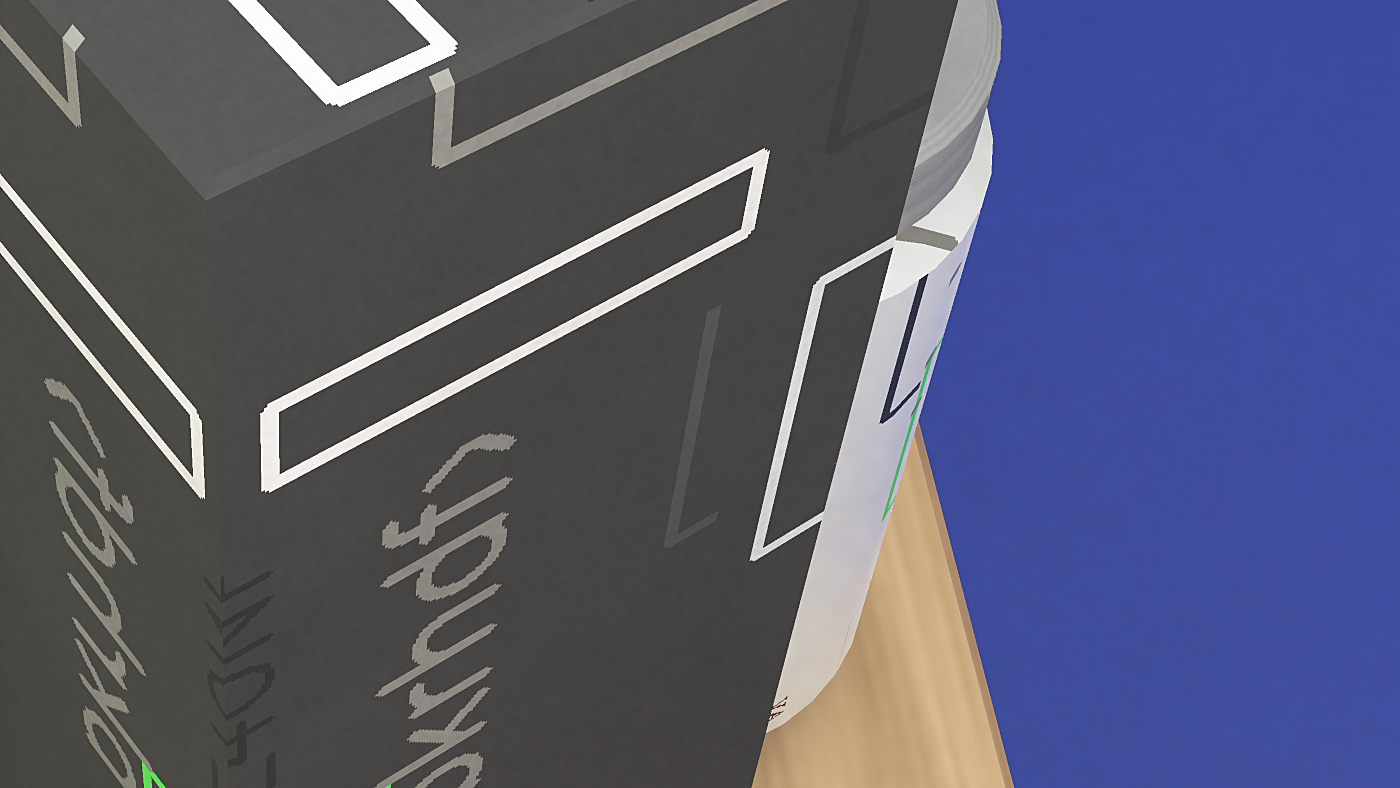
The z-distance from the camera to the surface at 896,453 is 33.7 centimeters.
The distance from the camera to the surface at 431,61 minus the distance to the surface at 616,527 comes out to -6.0 centimeters.
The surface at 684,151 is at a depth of 19.5 centimeters.
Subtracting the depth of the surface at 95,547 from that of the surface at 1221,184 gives 113.9 centimeters.
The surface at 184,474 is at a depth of 18.8 centimeters.
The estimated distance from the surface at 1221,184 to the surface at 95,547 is 118.8 centimeters.
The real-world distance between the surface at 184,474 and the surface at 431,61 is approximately 3.8 centimeters.
